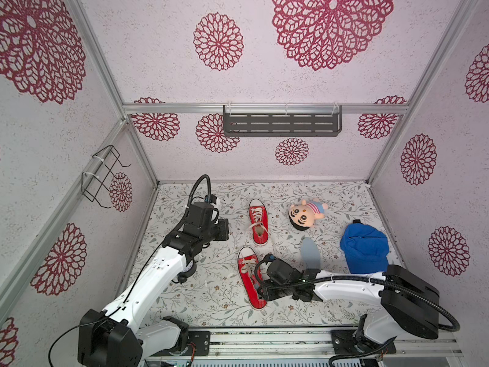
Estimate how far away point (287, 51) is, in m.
0.80
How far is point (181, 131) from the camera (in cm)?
104.8
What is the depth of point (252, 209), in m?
1.06
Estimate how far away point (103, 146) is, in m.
0.84
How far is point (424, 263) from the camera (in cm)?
90.2
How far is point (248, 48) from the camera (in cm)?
79.5
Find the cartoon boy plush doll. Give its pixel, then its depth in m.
(302, 216), 0.990 m
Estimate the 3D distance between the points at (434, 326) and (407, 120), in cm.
86.1
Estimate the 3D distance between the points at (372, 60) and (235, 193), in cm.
79.3
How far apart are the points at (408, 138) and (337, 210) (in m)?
0.43
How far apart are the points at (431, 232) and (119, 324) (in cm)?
102.9
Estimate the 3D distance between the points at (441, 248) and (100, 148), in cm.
129.3
